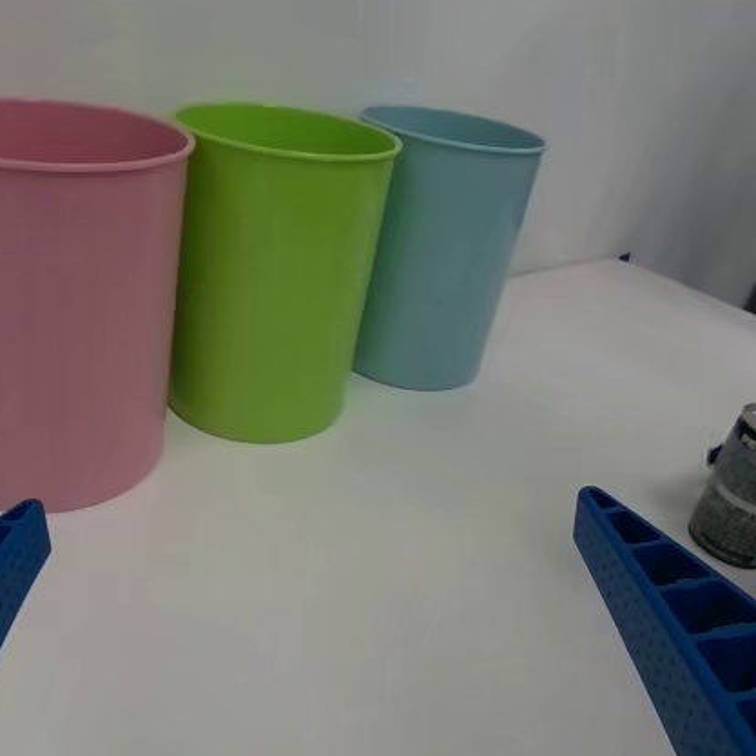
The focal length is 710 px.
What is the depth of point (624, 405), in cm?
65.4
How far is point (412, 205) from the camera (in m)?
0.571
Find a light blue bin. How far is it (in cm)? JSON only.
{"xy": [455, 211], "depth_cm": 56.6}
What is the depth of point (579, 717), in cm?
35.7
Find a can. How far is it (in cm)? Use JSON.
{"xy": [724, 517], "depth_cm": 46.8}
